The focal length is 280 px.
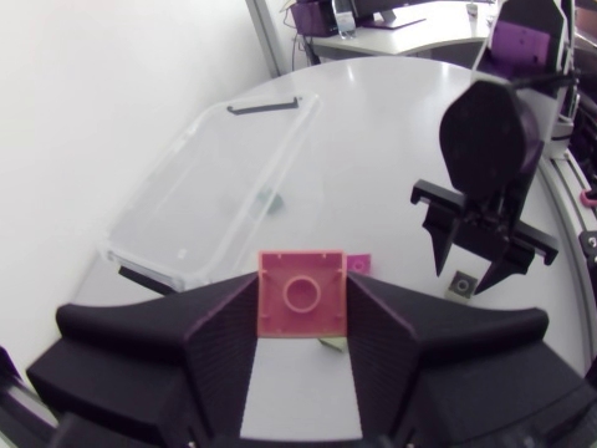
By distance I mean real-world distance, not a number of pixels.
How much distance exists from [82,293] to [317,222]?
1.718 ft

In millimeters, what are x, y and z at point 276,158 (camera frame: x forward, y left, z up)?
(255, 20, 60)

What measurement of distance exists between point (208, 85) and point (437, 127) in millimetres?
775

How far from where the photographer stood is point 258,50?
1.164 metres

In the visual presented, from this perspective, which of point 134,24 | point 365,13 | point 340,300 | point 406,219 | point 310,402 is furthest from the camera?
point 365,13

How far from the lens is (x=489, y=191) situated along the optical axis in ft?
0.455

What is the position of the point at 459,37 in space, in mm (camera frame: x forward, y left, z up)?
(856, -687, 773)

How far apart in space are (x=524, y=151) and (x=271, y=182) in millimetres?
197

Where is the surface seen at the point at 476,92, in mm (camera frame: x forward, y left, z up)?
(120, -99, 71)

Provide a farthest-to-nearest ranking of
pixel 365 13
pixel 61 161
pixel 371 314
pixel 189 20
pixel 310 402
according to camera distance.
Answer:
pixel 365 13
pixel 189 20
pixel 61 161
pixel 310 402
pixel 371 314

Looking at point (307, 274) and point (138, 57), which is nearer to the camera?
point (307, 274)

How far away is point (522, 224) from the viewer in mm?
203

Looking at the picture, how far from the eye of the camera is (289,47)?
128.2cm

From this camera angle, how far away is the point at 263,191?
23.7cm

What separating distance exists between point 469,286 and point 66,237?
0.714m

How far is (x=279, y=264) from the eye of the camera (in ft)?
0.318

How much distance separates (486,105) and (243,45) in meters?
1.223

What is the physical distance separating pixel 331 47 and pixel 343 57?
0.282ft

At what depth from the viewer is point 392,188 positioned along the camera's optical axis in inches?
16.87

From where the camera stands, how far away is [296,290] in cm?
9.4

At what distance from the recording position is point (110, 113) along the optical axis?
21.10 inches

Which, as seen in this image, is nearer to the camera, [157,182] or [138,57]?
[157,182]
